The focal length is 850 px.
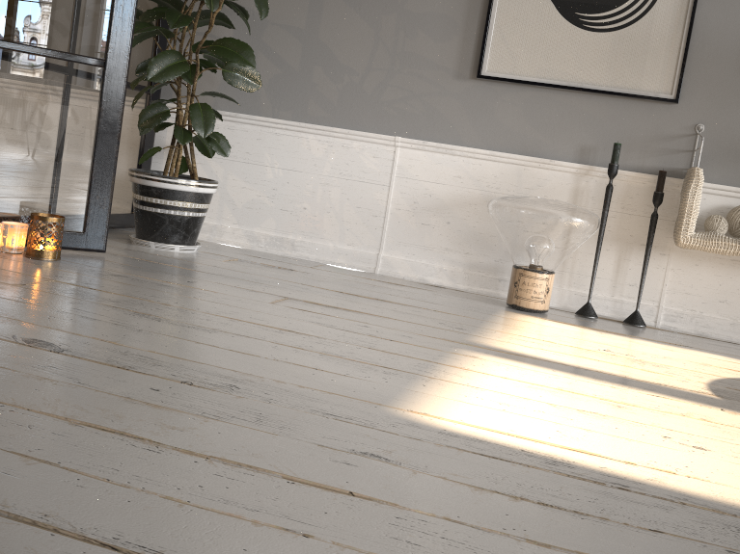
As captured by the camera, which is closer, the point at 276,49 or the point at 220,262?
the point at 220,262

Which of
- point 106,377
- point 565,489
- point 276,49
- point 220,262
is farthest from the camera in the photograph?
point 276,49

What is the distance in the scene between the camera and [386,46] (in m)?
3.64

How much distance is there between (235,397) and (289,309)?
962 mm

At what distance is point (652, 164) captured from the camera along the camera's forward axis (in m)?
3.37

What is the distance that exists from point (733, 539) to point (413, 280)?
96.3 inches

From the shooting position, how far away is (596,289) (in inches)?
137

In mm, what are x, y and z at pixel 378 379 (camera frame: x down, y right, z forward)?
(225, 20, 1897)

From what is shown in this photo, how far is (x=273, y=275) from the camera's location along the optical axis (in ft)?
10.4

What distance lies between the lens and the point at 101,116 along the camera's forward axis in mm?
2921

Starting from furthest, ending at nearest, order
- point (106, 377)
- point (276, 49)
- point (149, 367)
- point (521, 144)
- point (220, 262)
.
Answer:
point (276, 49)
point (521, 144)
point (220, 262)
point (149, 367)
point (106, 377)

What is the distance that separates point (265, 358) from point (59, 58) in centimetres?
151

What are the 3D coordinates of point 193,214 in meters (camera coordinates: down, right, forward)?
(-0.25, -0.70, 3.40)

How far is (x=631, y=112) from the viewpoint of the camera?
3378 mm

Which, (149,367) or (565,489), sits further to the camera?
(149,367)

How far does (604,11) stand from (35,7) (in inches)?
83.3

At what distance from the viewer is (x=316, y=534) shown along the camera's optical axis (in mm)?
1077

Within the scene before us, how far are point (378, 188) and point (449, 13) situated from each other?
31.3 inches

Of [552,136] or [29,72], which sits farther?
[552,136]

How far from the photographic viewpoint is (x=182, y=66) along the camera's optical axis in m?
3.11

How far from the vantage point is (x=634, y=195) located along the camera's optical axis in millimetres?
3400

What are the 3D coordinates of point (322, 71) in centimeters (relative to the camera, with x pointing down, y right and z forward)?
(-91, -21, 373)

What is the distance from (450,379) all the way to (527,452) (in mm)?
474
